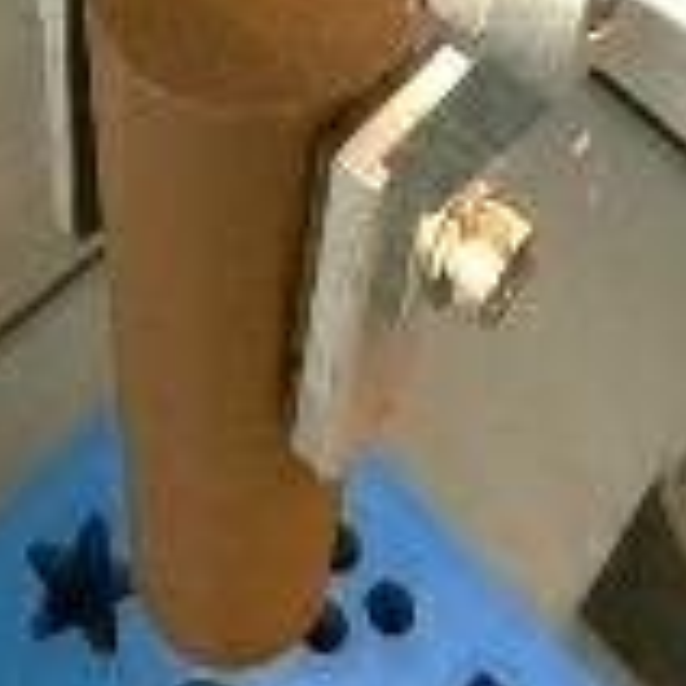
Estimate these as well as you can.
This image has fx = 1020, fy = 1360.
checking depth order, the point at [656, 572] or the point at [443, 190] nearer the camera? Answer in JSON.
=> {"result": "point at [443, 190]"}
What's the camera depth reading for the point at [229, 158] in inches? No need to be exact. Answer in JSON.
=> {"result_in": 5}
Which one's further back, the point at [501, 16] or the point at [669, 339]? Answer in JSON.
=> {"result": "point at [669, 339]"}
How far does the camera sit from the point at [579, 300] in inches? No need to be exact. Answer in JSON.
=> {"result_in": 22}
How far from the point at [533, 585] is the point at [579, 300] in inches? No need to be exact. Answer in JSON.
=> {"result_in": 6}
